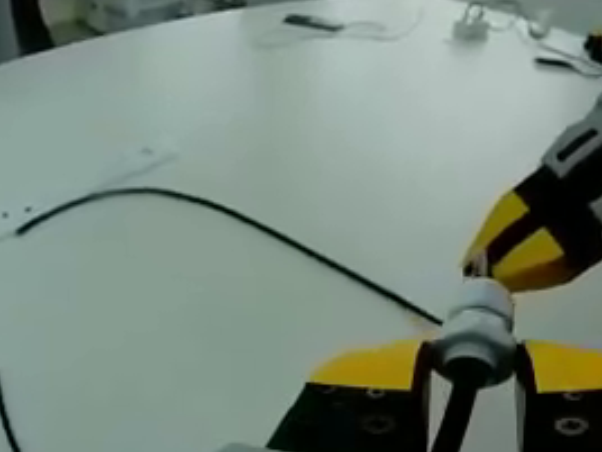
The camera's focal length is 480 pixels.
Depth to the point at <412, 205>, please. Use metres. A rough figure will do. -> 0.58
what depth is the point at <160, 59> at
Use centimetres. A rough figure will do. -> 96
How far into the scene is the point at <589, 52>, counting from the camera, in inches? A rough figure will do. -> 50
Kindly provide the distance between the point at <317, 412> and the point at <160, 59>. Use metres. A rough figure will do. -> 1.00
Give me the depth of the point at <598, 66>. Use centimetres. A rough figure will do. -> 118
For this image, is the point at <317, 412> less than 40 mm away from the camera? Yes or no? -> no
